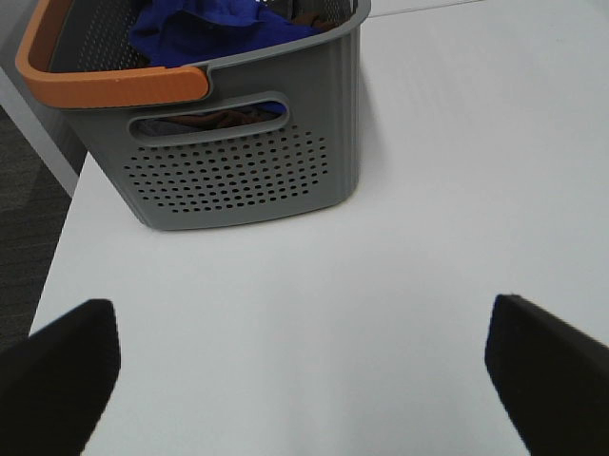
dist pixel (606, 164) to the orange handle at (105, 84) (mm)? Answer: 453mm
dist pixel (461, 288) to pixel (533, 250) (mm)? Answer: 76mm
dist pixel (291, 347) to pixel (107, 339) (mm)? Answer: 280mm
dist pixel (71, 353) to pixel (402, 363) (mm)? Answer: 304mm
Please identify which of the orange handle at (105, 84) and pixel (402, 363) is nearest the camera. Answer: the orange handle at (105, 84)
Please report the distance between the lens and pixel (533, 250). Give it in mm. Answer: 410mm
